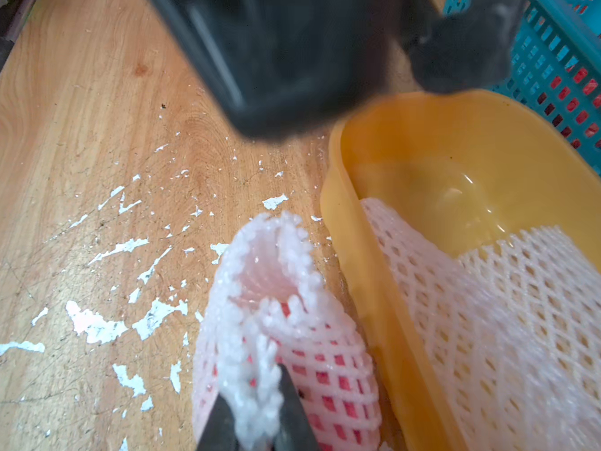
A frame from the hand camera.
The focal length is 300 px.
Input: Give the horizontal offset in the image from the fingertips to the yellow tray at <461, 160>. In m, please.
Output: Close to 0.170 metres right.
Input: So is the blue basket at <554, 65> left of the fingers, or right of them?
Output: Right, as far as I can tell.
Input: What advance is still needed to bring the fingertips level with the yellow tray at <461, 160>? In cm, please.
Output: 18.3 centimetres forward.
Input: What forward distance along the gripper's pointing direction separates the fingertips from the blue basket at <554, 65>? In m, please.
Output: Looks like 0.173 metres.
